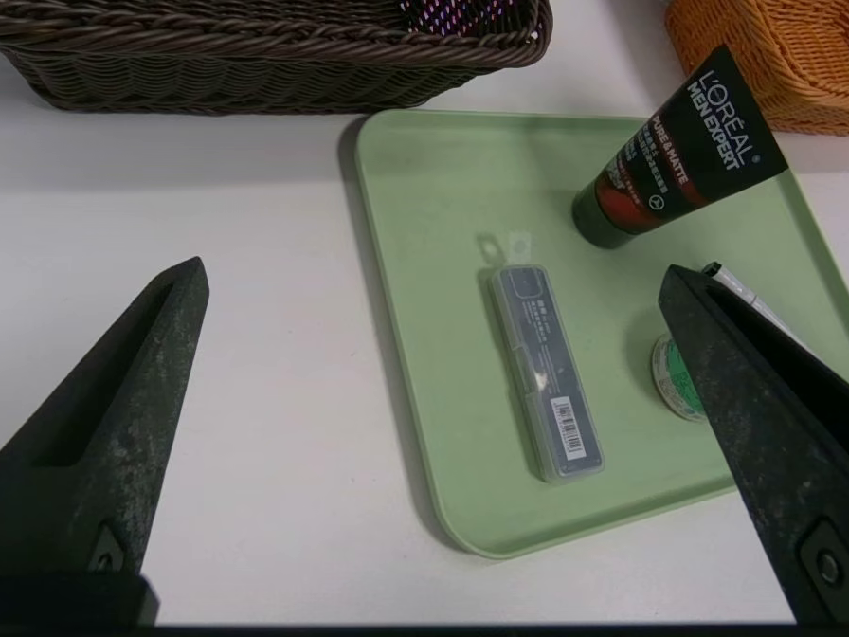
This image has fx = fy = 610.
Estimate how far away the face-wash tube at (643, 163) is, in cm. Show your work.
Physical span: about 12.1 cm
Edges: (575, 198), (757, 106)
Span in the image = sqrt((757 - 575)^2 + (198 - 106)^2) = 204 px
Distance = focal length * physical span / span in the image = 610 * 12.1 / 204 = 36.2 cm
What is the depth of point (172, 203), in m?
0.328
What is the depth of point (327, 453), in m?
0.305
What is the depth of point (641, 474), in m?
0.359
